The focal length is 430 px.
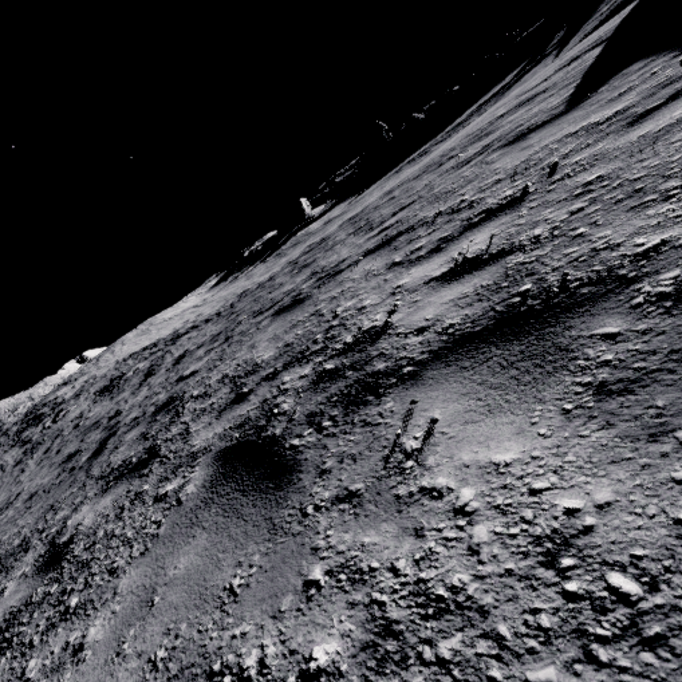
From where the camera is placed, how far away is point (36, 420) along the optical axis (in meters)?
22.0

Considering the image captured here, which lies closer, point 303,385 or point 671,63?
point 303,385

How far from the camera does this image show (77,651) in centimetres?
197

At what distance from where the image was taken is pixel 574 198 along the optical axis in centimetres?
286

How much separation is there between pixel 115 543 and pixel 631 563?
311 centimetres

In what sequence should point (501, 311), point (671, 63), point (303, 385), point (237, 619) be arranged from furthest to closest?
1. point (671, 63)
2. point (303, 385)
3. point (501, 311)
4. point (237, 619)

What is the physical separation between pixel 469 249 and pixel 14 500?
11.0m

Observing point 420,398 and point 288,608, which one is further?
point 420,398

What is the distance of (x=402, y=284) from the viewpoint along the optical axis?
3.67m

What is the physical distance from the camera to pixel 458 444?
1493 millimetres

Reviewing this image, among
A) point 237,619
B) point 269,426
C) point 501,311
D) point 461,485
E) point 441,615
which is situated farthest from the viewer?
point 269,426

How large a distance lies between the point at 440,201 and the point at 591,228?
3.82 m

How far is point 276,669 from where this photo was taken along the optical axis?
116cm

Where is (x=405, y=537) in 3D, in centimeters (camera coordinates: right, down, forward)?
(20, 61, 128)

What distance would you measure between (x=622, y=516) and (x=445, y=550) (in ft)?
1.45

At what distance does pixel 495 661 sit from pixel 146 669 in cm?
137

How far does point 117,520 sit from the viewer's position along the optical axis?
130 inches

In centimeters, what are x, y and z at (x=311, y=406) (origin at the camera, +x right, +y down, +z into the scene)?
(-18, 42, 264)

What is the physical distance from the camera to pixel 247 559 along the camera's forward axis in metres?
1.71

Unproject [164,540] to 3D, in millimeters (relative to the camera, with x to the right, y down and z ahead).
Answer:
(-1023, 1157, 2393)

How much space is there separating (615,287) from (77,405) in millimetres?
21421

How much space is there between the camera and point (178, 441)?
161 inches
